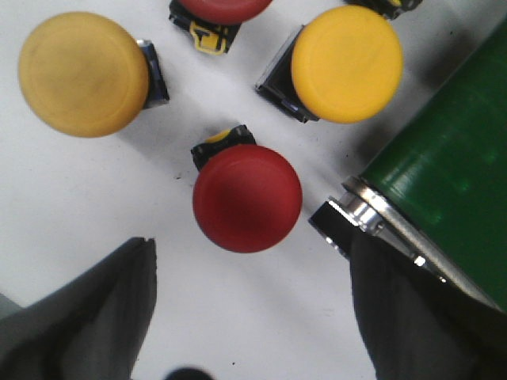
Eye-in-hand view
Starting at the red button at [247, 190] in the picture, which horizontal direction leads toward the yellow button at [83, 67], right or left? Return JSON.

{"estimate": "left"}

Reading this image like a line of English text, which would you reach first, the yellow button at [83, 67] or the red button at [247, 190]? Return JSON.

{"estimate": "the yellow button"}

